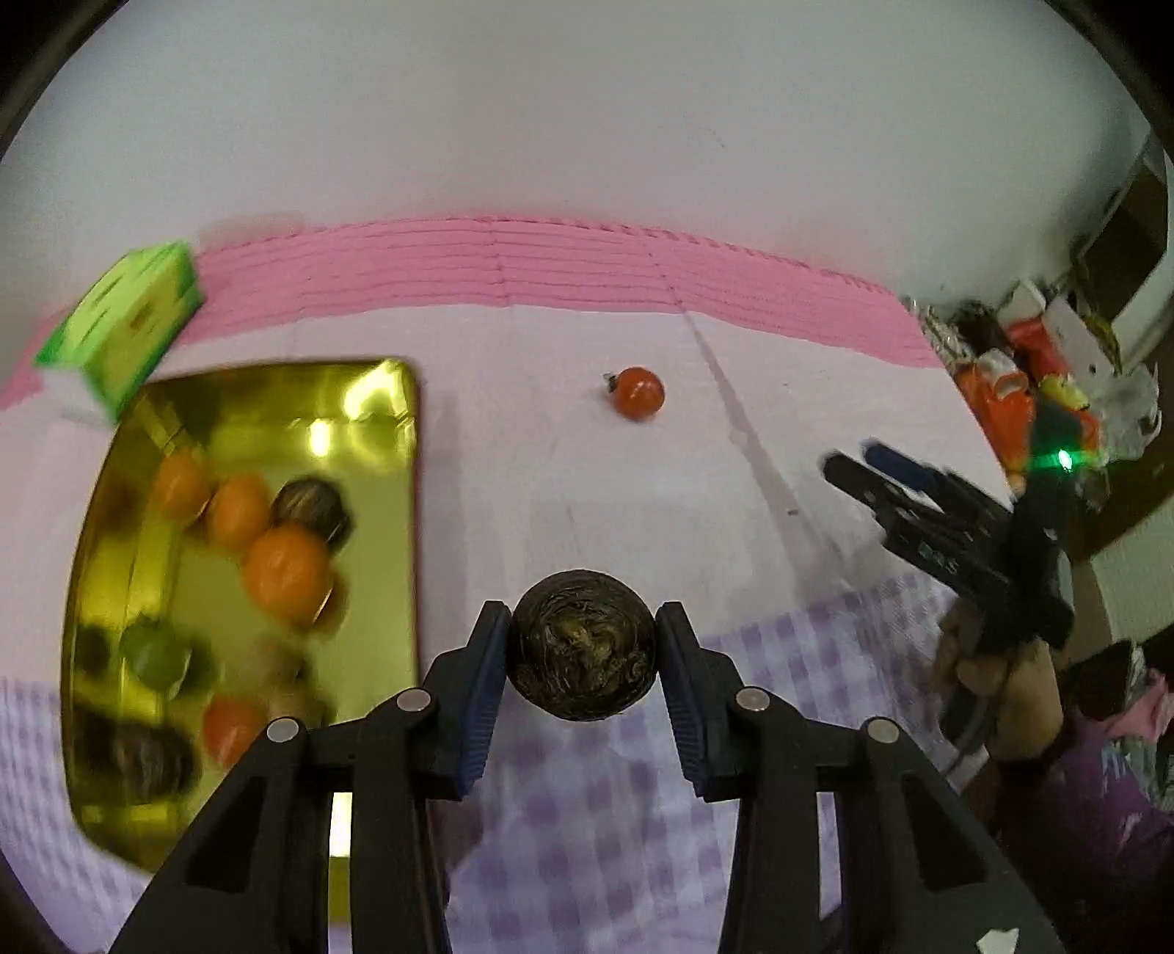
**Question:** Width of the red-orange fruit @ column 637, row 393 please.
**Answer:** Around 35 mm.

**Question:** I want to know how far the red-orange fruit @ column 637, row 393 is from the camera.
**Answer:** Around 268 mm.

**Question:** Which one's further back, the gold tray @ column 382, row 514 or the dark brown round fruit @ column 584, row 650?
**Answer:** The gold tray.

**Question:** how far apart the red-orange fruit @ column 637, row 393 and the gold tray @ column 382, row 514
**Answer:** Around 161 mm.

